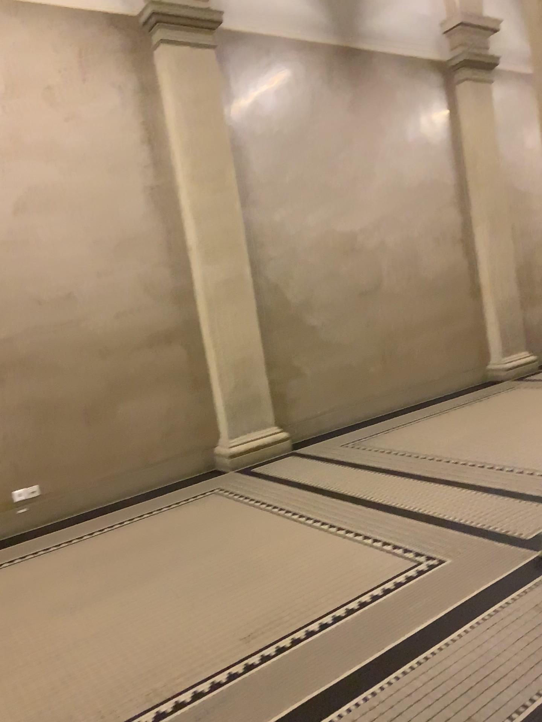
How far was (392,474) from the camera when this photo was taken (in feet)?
15.2

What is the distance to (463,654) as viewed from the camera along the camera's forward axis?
7.46ft

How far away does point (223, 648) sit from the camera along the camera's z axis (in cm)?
258

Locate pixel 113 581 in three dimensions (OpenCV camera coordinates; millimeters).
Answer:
(-919, 1337, 3523)

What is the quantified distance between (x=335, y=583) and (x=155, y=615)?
92 cm

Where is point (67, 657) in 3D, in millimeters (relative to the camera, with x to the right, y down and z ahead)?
(-916, 1381, 2727)

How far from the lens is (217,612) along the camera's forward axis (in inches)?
115

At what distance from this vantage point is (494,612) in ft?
8.24

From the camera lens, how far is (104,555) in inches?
156

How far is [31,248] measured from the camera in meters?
4.89

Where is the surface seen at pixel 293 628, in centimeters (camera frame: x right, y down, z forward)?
(11, 122, 266)

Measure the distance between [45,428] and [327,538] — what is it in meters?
2.58

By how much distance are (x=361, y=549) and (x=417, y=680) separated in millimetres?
1234

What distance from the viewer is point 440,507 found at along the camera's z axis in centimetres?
383

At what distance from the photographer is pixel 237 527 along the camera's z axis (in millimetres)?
4090
